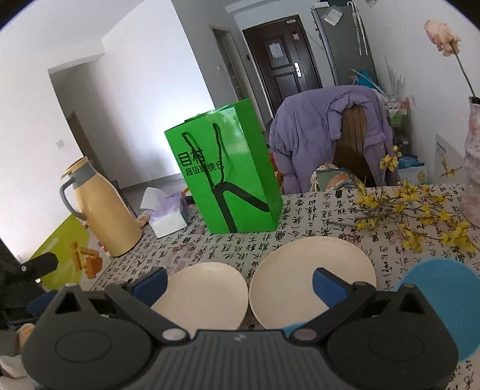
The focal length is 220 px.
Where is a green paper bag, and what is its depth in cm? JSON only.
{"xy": [219, 148], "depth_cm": 41.1}
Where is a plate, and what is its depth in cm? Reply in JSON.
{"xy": [284, 298], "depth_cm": 35.4}
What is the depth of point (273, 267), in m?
0.402
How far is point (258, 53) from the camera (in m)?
3.876
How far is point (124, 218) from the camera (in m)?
0.640
